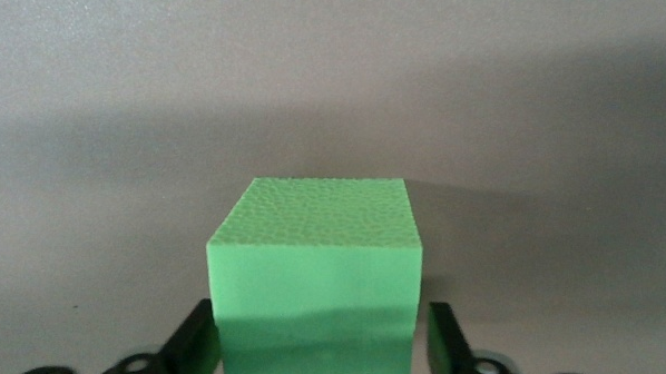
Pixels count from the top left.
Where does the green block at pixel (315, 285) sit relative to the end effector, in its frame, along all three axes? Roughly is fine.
Left by 0 mm, up by 32 mm, back by 37 mm
